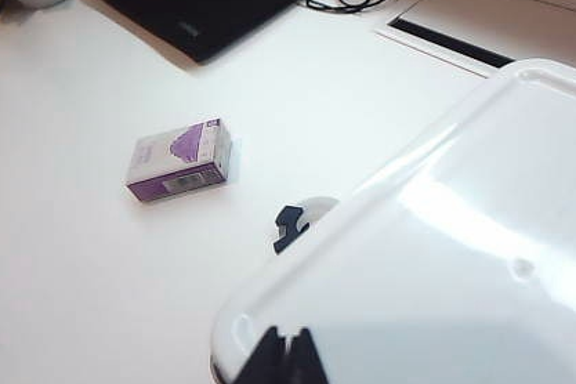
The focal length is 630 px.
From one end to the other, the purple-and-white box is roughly 8.3 cm.
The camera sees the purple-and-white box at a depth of 49.6 cm.
